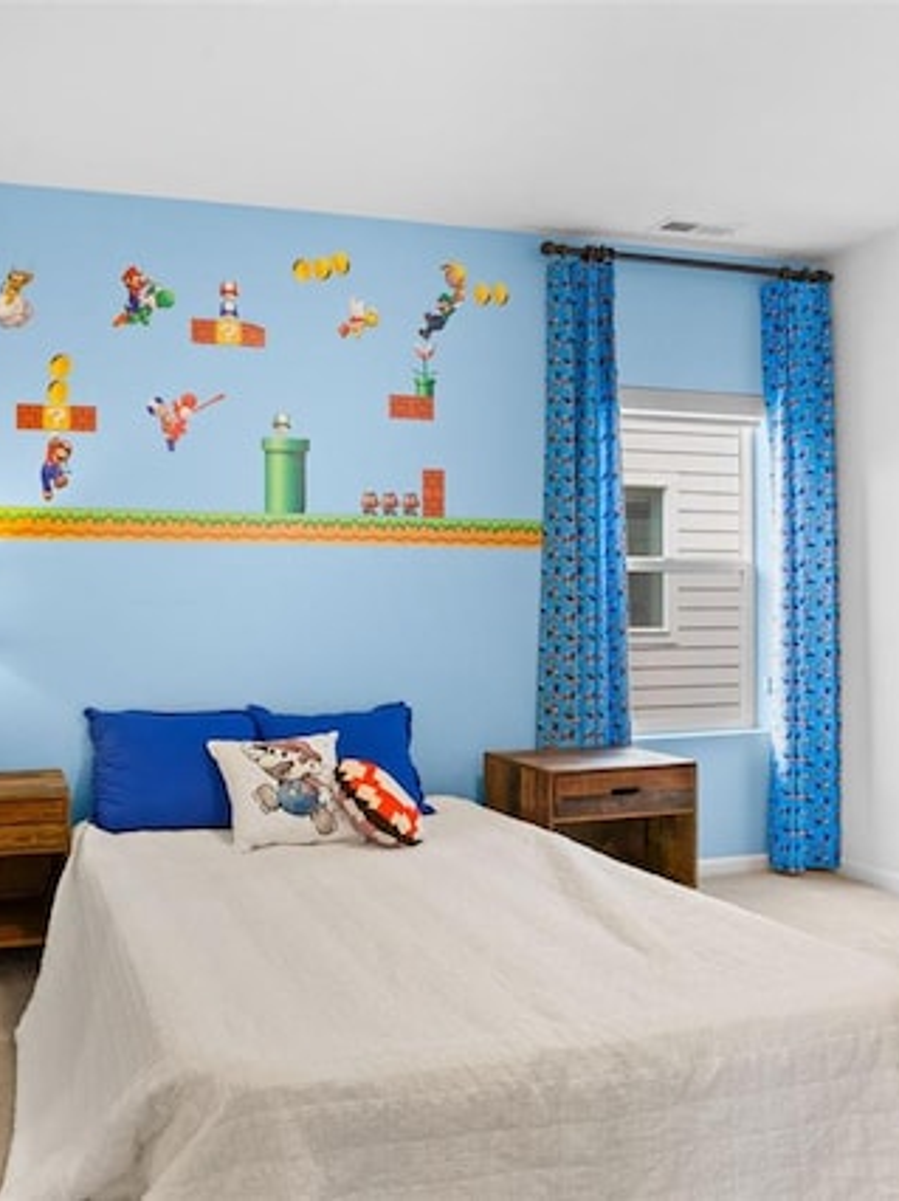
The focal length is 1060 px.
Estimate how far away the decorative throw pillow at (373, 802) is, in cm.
322.7
